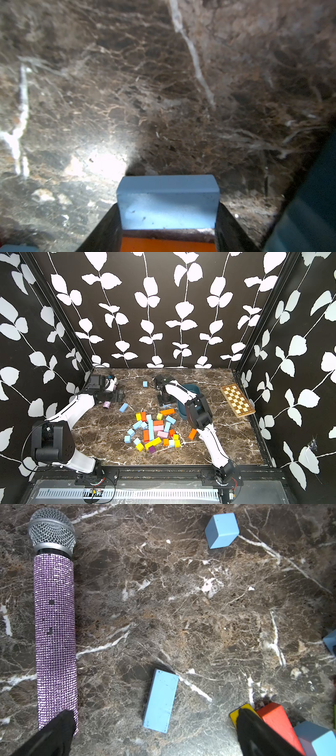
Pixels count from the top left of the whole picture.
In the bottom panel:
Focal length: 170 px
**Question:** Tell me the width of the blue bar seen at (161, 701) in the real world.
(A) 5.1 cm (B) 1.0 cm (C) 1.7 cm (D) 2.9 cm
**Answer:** D

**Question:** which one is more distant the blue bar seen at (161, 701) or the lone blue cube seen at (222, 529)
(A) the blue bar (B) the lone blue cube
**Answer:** B

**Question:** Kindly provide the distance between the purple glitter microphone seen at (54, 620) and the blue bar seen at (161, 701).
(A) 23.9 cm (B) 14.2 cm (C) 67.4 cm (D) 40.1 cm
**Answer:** B

